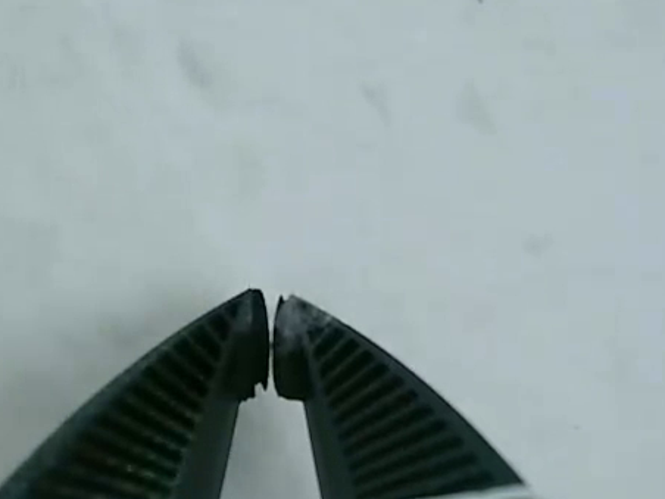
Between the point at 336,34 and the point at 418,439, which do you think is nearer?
the point at 418,439

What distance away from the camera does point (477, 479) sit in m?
0.092

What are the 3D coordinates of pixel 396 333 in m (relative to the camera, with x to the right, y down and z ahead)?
(0.017, 0.022, 0.179)

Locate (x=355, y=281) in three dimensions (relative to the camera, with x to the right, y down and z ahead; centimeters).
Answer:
(0.6, 0.9, 17.8)

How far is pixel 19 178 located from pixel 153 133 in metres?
0.035

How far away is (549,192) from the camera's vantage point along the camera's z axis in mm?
192

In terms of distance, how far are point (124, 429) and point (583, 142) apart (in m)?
0.153

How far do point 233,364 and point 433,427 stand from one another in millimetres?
37

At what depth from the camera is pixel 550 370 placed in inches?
7.37

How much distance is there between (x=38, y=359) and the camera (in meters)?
0.160

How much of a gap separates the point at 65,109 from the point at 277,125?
0.179ft

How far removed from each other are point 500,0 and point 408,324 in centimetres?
9.7

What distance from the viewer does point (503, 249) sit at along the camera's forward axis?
0.188 metres

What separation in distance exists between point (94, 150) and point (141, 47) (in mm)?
31

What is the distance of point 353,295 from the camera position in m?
0.177

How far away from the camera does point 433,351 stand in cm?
18.1

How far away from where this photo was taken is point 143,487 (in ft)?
0.287

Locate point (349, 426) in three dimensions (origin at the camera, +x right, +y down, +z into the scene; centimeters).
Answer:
(0.2, 2.6, 10.1)

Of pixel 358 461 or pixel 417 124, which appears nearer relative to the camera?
pixel 358 461

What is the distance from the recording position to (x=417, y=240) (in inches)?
7.19
